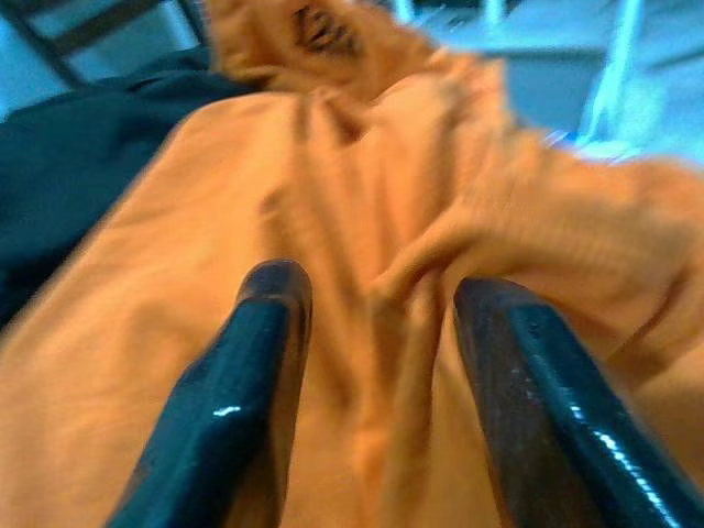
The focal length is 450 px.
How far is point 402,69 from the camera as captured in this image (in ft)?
0.809

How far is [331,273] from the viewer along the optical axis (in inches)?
5.01

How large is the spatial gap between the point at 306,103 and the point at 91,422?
0.152 metres

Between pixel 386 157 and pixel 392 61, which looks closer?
pixel 386 157

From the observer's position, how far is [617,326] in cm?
10.0

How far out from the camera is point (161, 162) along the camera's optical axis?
0.550ft

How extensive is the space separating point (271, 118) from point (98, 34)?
0.961 meters

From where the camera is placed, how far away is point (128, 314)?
11.5cm

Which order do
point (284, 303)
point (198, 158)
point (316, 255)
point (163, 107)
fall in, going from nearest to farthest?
point (284, 303)
point (316, 255)
point (198, 158)
point (163, 107)

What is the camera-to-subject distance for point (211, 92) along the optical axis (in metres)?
0.231

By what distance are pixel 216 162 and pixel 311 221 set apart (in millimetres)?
56

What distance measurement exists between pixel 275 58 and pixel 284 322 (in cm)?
21.0

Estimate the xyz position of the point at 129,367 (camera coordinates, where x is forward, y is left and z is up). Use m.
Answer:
(0.105, 0.055, -0.025)

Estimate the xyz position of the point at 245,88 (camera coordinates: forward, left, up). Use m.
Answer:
(0.236, 0.060, 0.094)

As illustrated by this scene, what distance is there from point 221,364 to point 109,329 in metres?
0.068

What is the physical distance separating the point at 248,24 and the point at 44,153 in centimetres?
11.8

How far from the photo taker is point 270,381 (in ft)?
0.202

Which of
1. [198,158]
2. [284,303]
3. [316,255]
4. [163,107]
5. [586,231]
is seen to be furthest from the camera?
[163,107]

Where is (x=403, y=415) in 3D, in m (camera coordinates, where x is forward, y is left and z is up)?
(0.102, -0.010, -0.035)

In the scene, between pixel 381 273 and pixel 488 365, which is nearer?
pixel 488 365

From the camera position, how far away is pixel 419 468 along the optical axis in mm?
93

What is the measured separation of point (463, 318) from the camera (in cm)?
8.9

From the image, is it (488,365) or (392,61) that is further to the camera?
(392,61)
